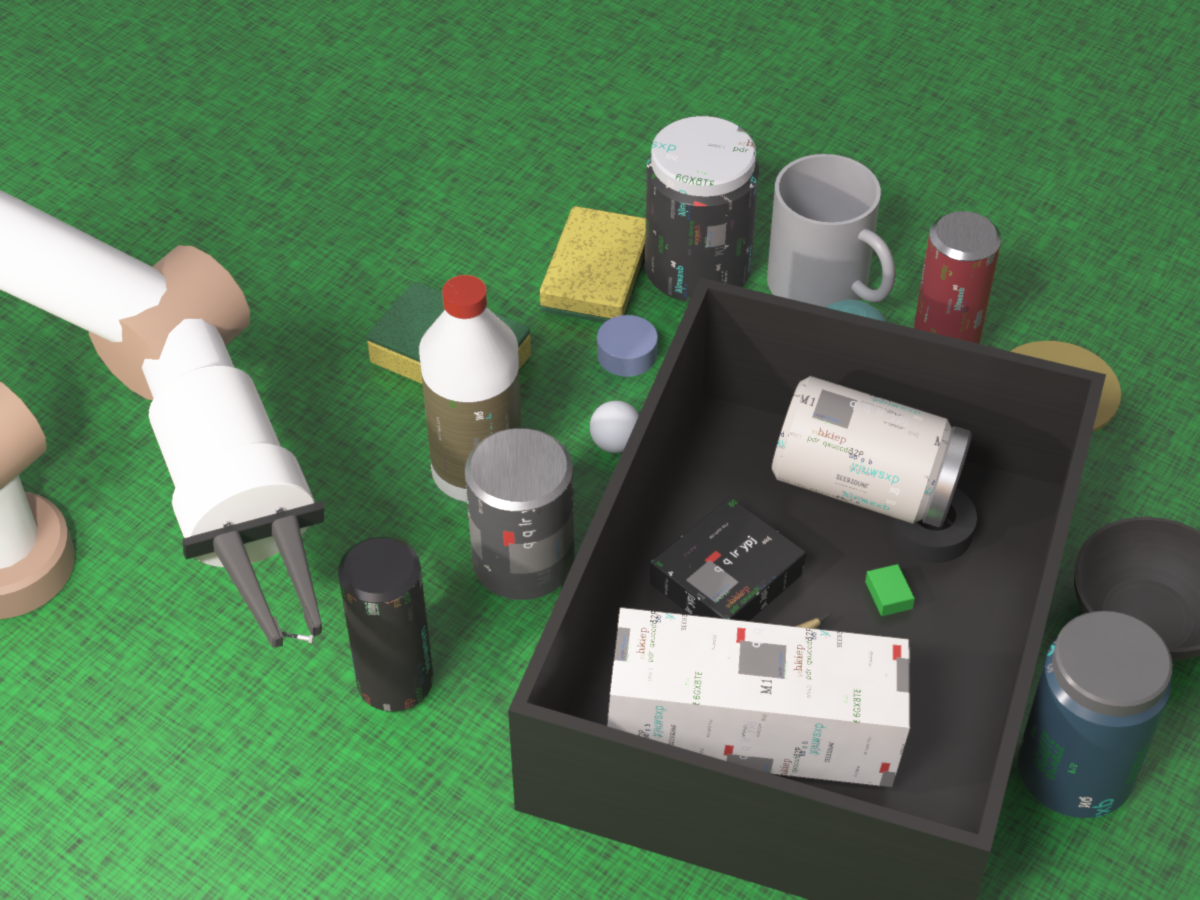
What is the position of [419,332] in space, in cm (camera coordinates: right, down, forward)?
(-14.1, -9.2, 154.9)

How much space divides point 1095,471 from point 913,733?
0.285 metres

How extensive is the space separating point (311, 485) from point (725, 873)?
441 millimetres

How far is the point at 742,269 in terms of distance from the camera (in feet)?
5.246

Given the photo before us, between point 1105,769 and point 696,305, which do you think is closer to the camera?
point 1105,769

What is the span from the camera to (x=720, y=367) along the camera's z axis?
4.963 feet

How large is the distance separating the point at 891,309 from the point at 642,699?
0.494 meters

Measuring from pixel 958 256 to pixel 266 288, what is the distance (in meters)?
0.563

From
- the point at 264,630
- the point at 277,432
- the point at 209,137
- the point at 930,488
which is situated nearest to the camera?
the point at 264,630

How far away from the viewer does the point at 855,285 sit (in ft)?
5.205

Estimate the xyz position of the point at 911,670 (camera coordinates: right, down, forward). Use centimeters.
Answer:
(21.6, 15.3, 137.5)

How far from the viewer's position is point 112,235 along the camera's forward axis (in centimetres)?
166.6

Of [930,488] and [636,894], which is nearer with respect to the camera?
[636,894]

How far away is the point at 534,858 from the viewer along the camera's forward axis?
1.283m

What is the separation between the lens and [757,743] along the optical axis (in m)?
1.277

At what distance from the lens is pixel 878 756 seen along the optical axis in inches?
50.15

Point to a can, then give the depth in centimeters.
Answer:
[386, 623], 127.4 centimeters

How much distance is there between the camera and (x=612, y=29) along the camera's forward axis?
6.060ft
